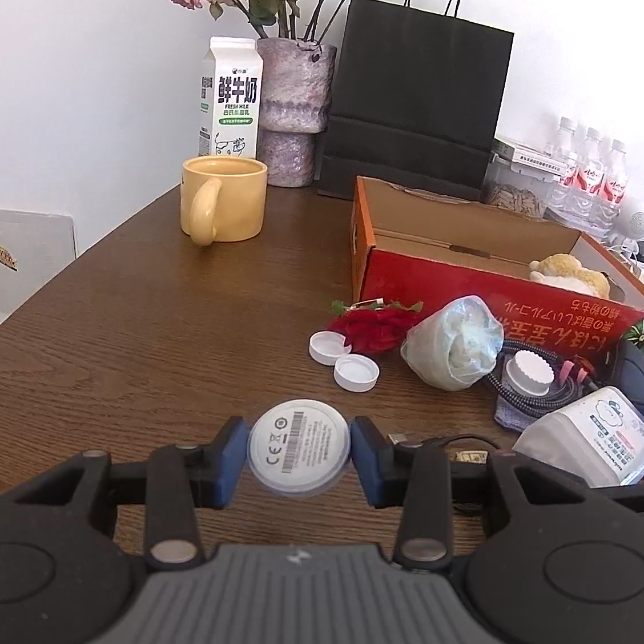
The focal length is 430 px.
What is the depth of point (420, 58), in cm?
52.5
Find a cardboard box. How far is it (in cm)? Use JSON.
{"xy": [434, 243], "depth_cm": 52.3}
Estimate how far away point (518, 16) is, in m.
0.527
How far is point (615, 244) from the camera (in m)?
0.665
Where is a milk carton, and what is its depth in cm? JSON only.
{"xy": [231, 68], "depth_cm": 51.4}
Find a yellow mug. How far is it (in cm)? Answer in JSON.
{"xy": [221, 192], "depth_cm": 41.6}
